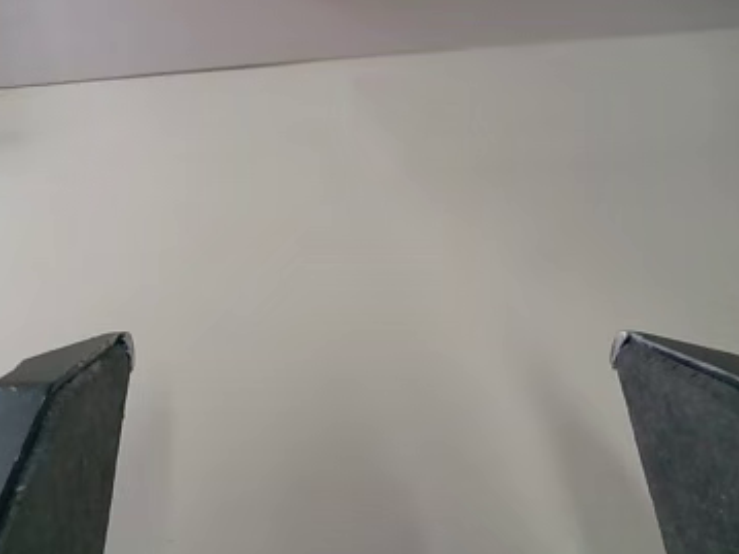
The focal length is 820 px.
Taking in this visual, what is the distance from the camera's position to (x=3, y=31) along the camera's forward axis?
20.2 centimetres

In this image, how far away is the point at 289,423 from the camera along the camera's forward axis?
0.420ft

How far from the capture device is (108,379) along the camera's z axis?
3.75 inches

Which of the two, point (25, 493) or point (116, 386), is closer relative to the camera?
point (25, 493)

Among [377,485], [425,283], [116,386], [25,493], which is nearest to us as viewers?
[25,493]

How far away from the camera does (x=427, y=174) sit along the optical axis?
0.177 meters

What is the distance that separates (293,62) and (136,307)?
89 mm

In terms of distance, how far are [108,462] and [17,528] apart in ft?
0.100

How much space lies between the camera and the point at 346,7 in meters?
0.228

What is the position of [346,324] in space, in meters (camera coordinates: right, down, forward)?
(-0.004, 0.008, 0.144)

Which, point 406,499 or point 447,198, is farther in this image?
point 447,198

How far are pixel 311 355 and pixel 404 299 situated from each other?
0.022 metres

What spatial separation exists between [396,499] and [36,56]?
0.140m

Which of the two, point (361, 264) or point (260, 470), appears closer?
point (260, 470)

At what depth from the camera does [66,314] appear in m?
0.137

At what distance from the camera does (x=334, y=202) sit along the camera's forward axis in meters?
0.167

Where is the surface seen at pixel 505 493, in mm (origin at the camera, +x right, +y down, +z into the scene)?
(20, 32, 124)

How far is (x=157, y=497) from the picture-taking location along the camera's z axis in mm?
115

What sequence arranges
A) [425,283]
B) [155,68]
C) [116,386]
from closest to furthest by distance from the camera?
[116,386]
[425,283]
[155,68]

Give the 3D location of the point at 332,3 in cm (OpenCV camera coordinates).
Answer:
(-1.0, -7.4, 22.9)

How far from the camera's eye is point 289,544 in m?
0.113

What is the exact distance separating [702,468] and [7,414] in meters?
0.068
